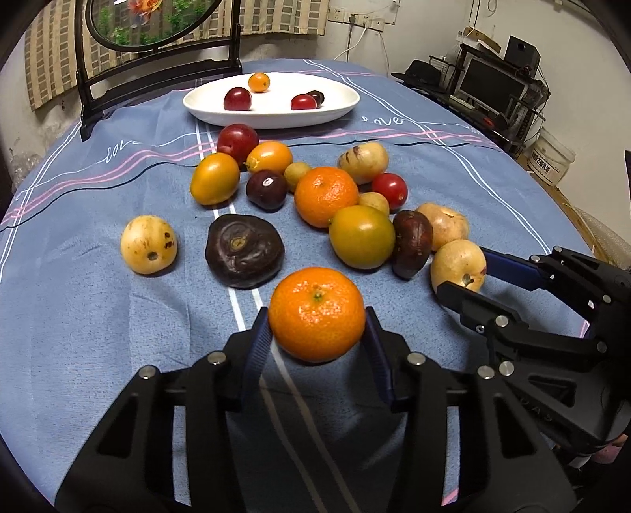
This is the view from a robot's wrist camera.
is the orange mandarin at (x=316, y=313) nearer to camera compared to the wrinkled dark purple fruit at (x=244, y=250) yes
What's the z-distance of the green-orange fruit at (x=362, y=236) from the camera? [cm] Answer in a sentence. In camera coordinates, the green-orange fruit at (x=362, y=236) has a depth of 13.4 cm.
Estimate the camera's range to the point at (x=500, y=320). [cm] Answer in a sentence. The range from the camera to the point at (x=500, y=320) is 8.7 cm.
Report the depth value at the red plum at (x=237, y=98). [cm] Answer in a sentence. The red plum at (x=237, y=98) is at a depth of 24.9 cm.
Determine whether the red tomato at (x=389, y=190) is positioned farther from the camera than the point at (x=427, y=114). no
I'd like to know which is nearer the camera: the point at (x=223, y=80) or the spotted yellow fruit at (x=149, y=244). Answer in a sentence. Looking at the point at (x=223, y=80) and the spotted yellow fruit at (x=149, y=244), the camera sits closer to the spotted yellow fruit at (x=149, y=244).
